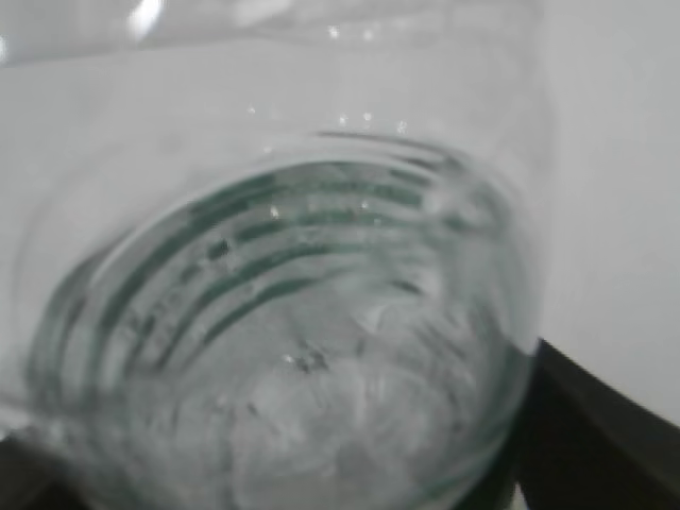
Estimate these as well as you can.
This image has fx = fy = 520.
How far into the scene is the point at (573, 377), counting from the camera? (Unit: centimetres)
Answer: 9.2 centimetres
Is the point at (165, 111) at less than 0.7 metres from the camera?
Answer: yes
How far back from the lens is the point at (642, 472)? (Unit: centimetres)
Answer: 6.5 centimetres
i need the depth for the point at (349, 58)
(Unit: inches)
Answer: 12.7 inches
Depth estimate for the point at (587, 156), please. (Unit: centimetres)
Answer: 21.6 centimetres
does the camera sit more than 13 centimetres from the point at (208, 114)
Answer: yes
